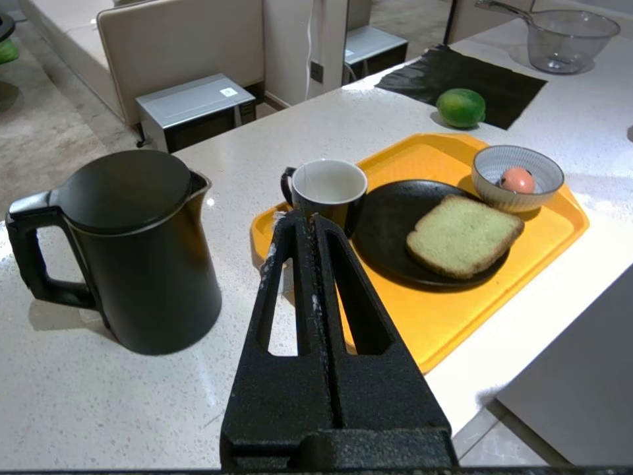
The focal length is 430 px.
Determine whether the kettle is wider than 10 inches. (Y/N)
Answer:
N
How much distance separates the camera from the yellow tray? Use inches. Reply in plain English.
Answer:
The distance from the camera to the yellow tray comes out to 19.7 inches.
